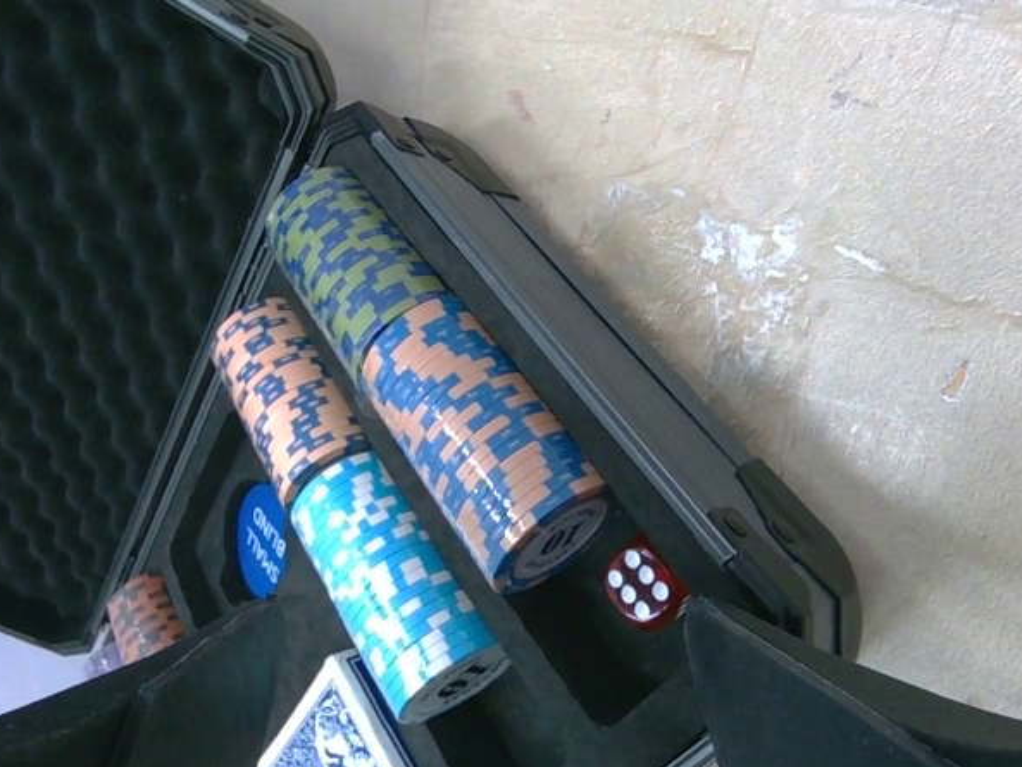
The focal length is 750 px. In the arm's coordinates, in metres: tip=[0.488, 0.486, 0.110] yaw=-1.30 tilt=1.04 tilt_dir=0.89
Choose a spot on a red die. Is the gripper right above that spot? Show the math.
Red die: pixel (643, 586)
Spot straight below the gripper: (604, 582)
Gap right in the image ≈ 0.010 m
Gap up in the image ≈ 0.000 m
Image right, in the arm's axes = (cos(yaw), sin(yaw)) = (cos(-1.30), sin(-1.30)) = (0.267, -0.964)
Image up, in the arm's axes = (-sin(yaw), cos(yaw)) = (0.964, 0.267)
Move = gap right · image right + gap up · image up = 0.010 · (0.267, -0.964) + 0.000 · (0.964, 0.267) = (0.003, -0.010) m
New position = tip + move = (0.488, 0.486) + (0.003, -0.010) = (0.491, 0.476) m
Length of the move = √(0.003² + (-0.010)²) = 0.010 m
Lined up (within 0.02 m)? 0.010 < 0.02, so yes
